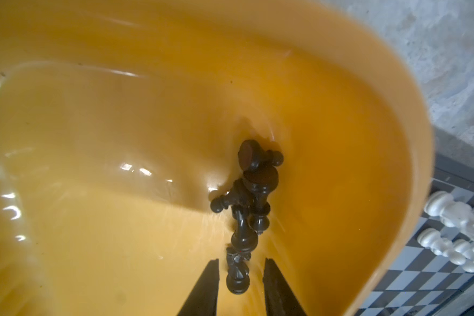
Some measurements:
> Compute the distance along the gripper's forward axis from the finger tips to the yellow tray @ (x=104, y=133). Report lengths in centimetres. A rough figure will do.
~2 centimetres
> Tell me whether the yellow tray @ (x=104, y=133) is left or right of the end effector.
Left
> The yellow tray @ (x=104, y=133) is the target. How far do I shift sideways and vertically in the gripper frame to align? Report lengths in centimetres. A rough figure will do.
6 centimetres left / 6 centimetres up
